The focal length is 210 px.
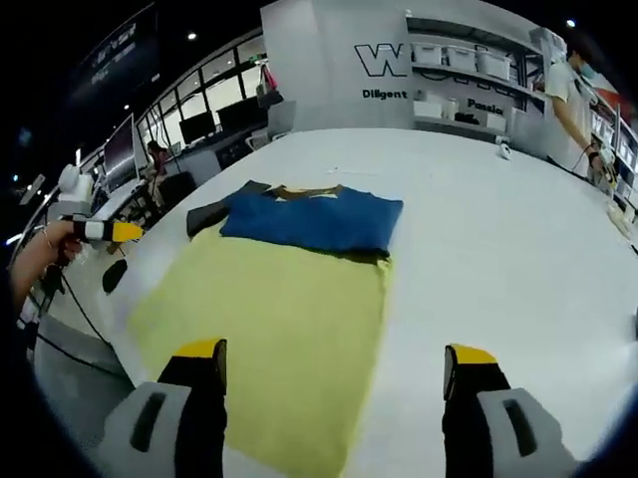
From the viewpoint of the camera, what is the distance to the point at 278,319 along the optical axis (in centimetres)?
20.9

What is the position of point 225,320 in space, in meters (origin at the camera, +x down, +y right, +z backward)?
(0.082, -0.123, -0.212)

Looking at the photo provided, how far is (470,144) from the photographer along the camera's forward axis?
65.1 centimetres

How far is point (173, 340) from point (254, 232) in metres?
0.209

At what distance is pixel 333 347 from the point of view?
180 mm

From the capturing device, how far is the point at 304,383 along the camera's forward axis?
0.155 metres

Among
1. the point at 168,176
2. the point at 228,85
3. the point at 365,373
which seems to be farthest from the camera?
the point at 228,85

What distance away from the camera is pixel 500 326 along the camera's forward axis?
0.158 metres

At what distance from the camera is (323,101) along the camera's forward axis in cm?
210.9

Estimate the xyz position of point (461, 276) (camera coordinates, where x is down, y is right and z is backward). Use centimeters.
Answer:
(3.2, 15.5, -21.7)

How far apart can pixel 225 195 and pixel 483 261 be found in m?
0.570

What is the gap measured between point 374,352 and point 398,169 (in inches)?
16.68

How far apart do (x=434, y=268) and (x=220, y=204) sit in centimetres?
41.3

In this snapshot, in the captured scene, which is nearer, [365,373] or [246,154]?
[365,373]

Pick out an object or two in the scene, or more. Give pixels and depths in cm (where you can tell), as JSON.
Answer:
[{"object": "shirt", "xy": [314, 219], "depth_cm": 32.3}, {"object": "person", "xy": [573, 90]}]

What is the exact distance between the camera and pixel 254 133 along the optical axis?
205.6 centimetres

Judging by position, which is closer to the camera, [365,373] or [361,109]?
[365,373]

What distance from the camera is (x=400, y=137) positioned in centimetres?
71.8
